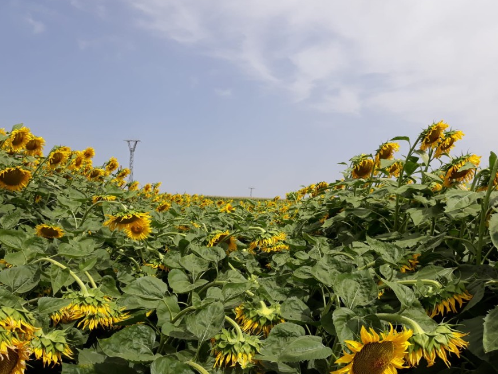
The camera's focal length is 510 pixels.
> Hey, which is nearer the camera, the green stalk @ (485, 207) or the sunflower @ (372, 361)?
a. the green stalk
b. the sunflower
b
> If I'm looking through this camera, how far away is the brown flower center @ (373, 359)?
a. 0.7 meters
b. 1.2 meters
c. 0.4 meters
d. 2.1 meters
b
